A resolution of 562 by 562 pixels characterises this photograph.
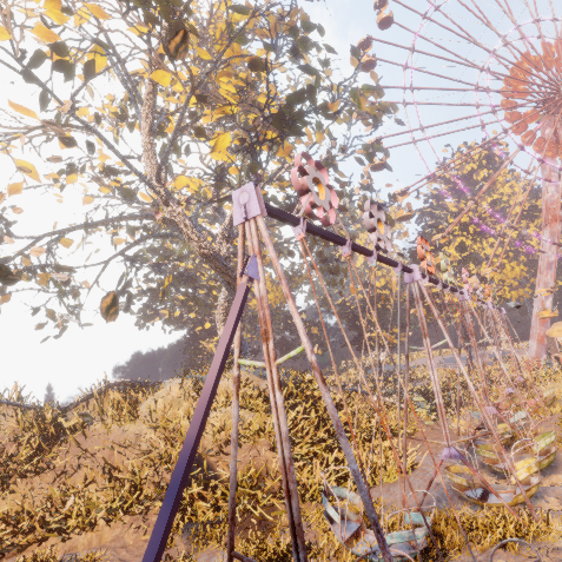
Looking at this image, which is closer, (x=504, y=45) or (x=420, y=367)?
(x=504, y=45)

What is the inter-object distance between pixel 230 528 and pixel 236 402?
146 centimetres

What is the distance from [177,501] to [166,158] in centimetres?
1826

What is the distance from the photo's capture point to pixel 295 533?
366 centimetres

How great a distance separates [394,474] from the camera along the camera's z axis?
1184cm

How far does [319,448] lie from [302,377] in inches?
130

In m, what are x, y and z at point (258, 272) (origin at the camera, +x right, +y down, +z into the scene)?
(-0.23, -0.07, 4.32)

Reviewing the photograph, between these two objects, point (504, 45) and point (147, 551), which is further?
point (504, 45)

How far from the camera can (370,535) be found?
304 inches

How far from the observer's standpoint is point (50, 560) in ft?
31.8

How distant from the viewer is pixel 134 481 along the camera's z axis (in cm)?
1176

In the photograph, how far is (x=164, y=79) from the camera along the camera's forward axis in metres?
16.9

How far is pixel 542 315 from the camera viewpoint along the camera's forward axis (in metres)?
32.5

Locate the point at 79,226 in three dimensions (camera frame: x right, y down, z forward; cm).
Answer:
(-846, -219, 1709)

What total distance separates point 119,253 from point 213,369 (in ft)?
64.5

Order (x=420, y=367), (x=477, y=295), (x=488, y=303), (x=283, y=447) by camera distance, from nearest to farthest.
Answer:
(x=283, y=447)
(x=477, y=295)
(x=488, y=303)
(x=420, y=367)

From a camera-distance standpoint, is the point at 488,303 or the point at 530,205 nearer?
the point at 488,303

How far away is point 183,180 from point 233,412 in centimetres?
2212

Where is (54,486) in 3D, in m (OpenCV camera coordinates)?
(-7.72, 7.09, 13.00)

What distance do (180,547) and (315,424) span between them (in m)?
5.62

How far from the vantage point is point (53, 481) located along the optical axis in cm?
1306

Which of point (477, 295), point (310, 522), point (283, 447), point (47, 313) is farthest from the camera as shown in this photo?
point (47, 313)

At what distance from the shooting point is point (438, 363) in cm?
5598
